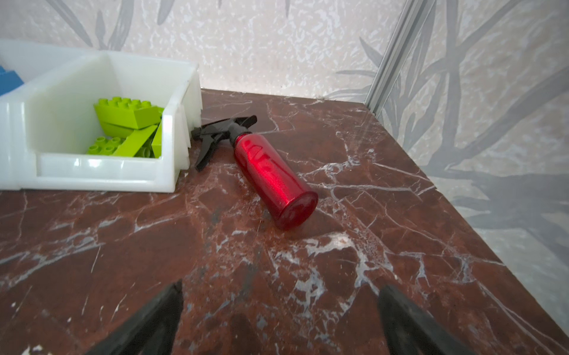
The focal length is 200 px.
The approach depth from the fingertips to the red spray bottle is about 11.3 cm.
Depth-wise, along the approach, the end container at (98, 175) lies in front of the fingers by 9.8 cm.
The alignment correction needed for the end container in the gripper's own frame is 15.3 cm left and 1.1 cm up.
In the wrist camera image, the vertical offset of the green legos from the gripper's pointing line is 4.9 cm up.
To be in line with the green legos, the fingertips should slide 15.8 cm left.
The lateral offset of the red spray bottle from the gripper fingertips is 0.4 cm left.
